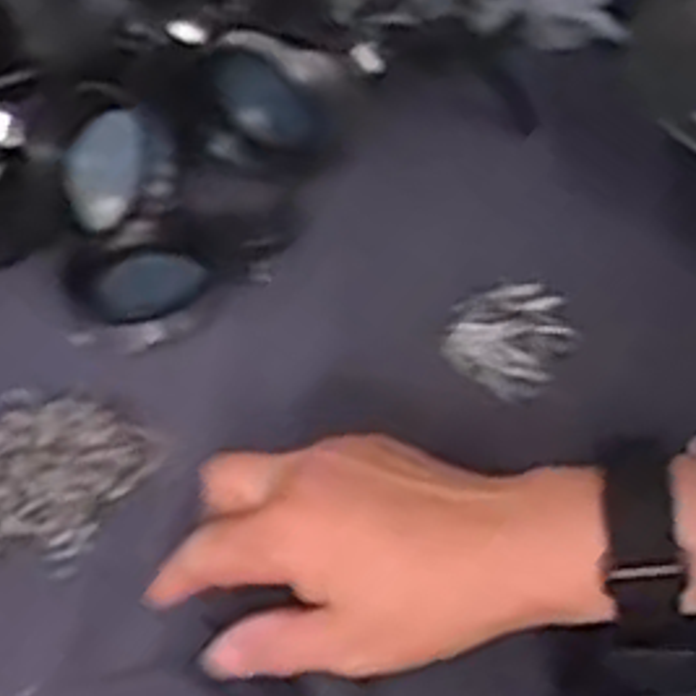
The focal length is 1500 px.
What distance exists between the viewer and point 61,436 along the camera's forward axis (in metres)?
0.60

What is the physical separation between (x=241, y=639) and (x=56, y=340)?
20.1 centimetres

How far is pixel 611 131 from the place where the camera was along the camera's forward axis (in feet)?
2.42

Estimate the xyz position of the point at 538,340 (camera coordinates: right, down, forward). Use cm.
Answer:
(8.2, -0.3, 64.1)

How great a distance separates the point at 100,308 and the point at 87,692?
203 millimetres

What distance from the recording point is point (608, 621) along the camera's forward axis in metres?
0.47

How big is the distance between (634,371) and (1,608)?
28.2 centimetres

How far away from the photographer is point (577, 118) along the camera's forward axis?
751 mm

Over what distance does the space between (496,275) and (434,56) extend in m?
0.14

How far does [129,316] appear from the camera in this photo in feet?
2.21

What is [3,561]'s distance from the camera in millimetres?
569

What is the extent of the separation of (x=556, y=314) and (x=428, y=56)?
17.0 cm

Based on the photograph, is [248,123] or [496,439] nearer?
[496,439]

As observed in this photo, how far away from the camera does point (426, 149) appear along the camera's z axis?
72.2cm

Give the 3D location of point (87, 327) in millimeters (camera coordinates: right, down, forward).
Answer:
(-111, -9, 654)

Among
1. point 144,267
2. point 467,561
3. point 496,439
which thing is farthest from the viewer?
point 144,267

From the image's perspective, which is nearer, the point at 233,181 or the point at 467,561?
the point at 467,561

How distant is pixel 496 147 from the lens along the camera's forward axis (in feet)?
2.42

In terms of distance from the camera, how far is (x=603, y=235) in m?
0.69

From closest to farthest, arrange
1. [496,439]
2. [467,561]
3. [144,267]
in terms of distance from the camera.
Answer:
[467,561], [496,439], [144,267]

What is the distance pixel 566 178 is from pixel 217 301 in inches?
7.34

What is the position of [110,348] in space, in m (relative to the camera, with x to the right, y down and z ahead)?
(-0.100, 0.000, 0.651)

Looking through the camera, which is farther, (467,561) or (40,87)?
(40,87)
